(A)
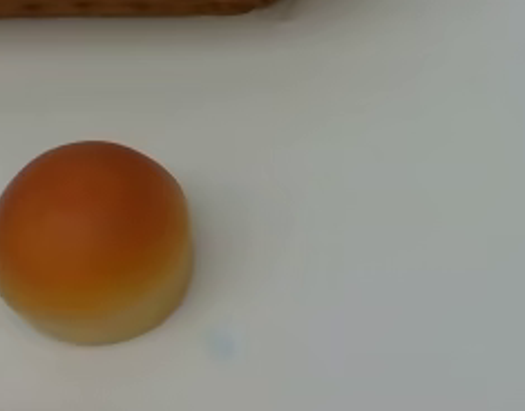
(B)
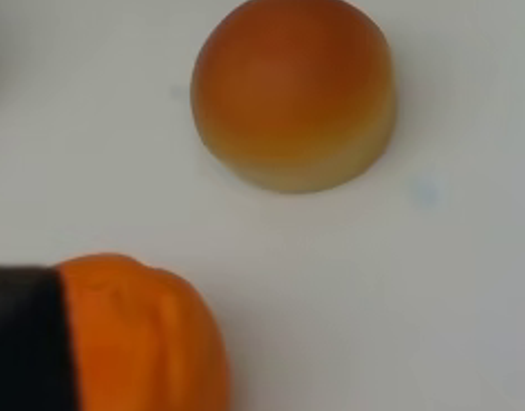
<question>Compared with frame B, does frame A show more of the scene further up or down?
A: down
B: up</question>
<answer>B: up</answer>
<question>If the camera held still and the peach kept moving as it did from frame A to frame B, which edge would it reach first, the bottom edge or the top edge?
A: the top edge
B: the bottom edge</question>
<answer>A: the top edge</answer>
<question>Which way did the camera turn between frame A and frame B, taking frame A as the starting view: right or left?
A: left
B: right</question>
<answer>A: left</answer>
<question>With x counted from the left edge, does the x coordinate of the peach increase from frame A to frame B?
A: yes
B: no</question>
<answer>A: yes</answer>
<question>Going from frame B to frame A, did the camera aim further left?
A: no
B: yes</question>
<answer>A: no</answer>
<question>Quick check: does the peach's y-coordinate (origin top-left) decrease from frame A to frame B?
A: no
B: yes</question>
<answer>B: yes</answer>
